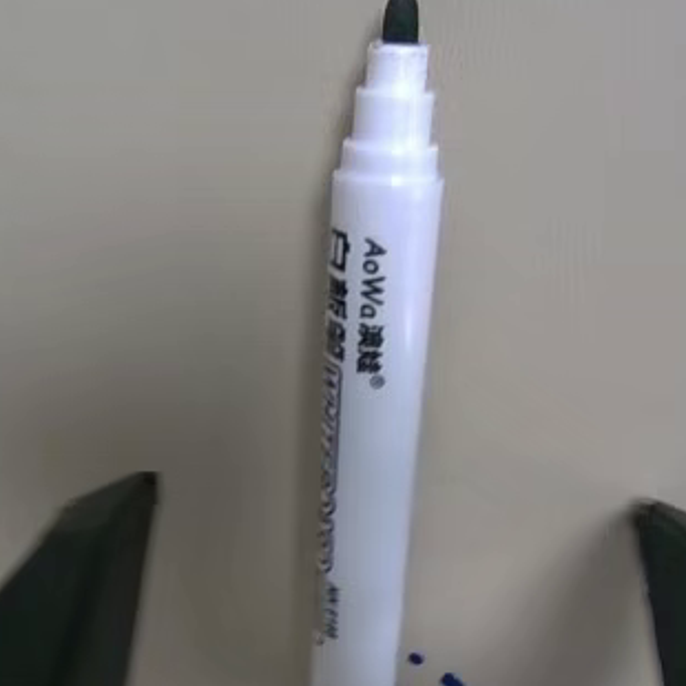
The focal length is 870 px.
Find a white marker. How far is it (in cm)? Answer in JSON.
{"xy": [388, 186], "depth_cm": 10.6}
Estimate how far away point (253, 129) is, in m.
0.117
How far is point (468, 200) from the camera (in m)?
0.114
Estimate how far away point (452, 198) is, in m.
0.114
